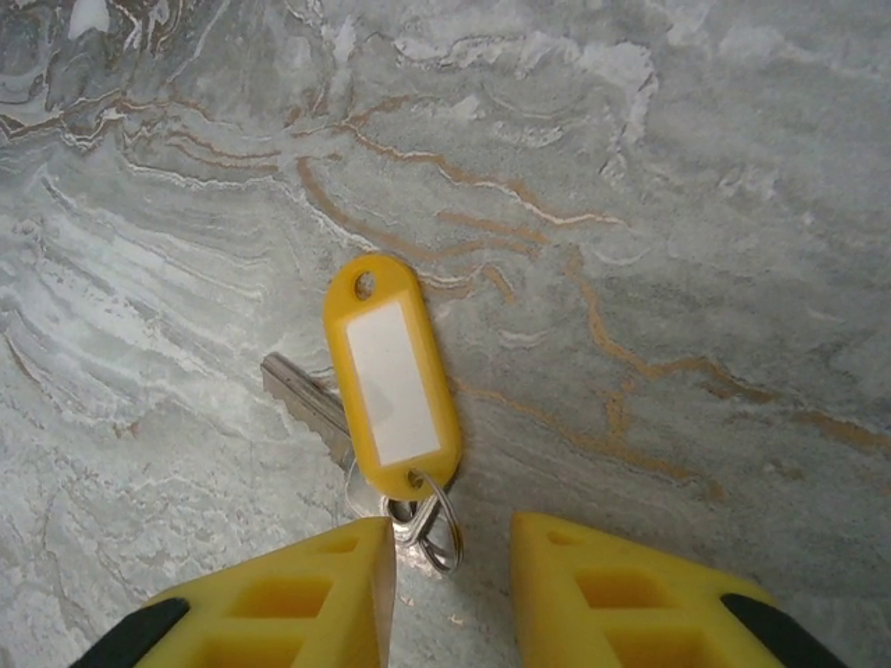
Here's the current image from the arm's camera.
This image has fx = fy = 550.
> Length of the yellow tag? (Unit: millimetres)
49mm
